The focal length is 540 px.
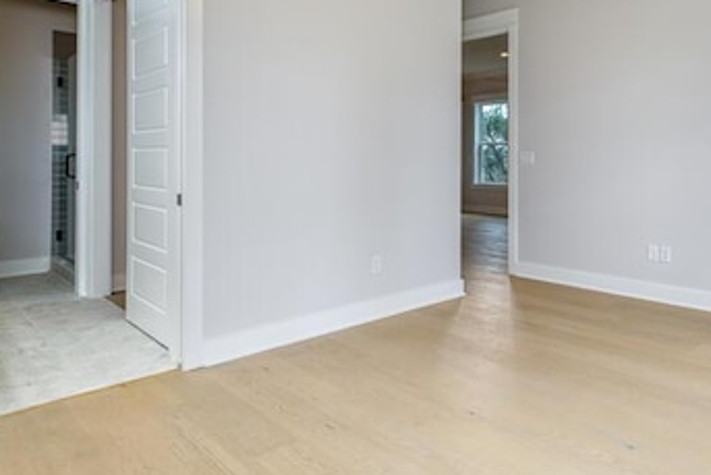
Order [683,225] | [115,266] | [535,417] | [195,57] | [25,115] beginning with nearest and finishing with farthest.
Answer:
[535,417] < [195,57] < [683,225] < [115,266] < [25,115]

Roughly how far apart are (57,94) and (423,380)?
4833mm

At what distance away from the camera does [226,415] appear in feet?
8.63

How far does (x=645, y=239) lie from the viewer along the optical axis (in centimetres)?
410

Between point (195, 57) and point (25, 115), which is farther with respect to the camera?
point (25, 115)

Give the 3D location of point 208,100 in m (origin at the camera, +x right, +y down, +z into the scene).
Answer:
(-0.77, -0.76, 3.10)

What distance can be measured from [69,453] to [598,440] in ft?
6.72

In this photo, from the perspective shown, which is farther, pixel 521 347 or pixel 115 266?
pixel 115 266

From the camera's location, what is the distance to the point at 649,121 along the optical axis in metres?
3.97

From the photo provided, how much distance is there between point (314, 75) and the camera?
3.48 metres

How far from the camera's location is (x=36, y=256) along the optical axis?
5860 millimetres

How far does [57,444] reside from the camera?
2488 millimetres

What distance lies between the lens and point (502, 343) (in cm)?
333

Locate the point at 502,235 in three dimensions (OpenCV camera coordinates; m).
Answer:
(2.24, -0.04, 7.94)

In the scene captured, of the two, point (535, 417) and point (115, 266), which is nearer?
point (535, 417)

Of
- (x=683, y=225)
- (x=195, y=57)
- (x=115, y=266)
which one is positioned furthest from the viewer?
(x=115, y=266)

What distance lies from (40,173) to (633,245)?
5.54 metres

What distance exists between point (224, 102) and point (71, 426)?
168 cm

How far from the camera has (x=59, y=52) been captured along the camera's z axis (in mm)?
5753

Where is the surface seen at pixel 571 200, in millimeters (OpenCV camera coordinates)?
(1949, -333, 4620)

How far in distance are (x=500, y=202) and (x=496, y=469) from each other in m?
9.23

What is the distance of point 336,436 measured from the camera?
2.37 m

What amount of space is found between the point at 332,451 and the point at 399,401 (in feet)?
1.59
